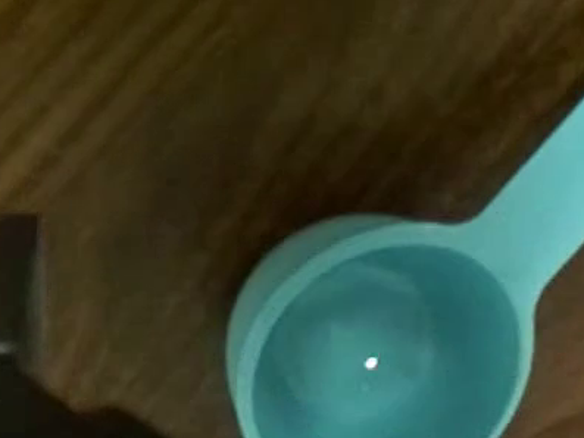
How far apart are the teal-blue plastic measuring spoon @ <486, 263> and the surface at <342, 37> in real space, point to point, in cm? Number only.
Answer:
5.5
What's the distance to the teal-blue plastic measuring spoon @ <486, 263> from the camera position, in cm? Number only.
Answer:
22.9
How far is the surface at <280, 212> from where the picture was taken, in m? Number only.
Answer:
0.241
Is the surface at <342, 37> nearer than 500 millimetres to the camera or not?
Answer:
yes
